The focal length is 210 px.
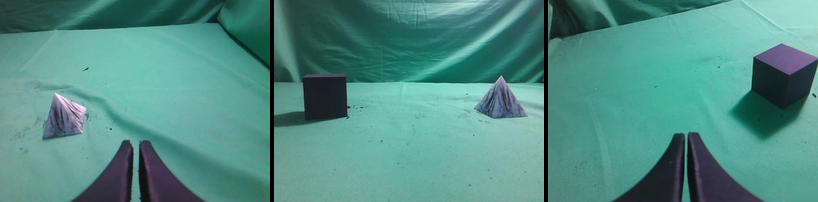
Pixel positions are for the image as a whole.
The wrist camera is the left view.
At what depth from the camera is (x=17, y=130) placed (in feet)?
1.088

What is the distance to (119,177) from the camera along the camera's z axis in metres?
0.078

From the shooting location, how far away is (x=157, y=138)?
0.989 feet

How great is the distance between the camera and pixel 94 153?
0.287 meters

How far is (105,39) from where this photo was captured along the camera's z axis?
0.613 metres

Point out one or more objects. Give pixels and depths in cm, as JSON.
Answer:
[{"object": "pyramid", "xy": [66, 118], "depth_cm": 31.4}]

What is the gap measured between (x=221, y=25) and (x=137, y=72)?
35.1 cm

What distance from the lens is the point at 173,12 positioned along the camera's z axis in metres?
0.646

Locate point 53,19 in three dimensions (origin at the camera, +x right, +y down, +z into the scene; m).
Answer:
(-0.268, -0.242, 0.681)

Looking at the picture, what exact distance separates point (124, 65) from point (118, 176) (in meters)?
0.416

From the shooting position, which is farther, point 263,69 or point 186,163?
point 263,69

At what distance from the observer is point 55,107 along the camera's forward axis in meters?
0.311

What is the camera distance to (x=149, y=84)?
1.363 ft

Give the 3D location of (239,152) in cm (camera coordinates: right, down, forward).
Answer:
(13.7, 7.8, 27.5)

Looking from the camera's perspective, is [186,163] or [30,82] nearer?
[186,163]

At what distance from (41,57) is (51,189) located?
39.1 centimetres

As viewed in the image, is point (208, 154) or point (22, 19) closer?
point (208, 154)

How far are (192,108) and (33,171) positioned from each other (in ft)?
0.828
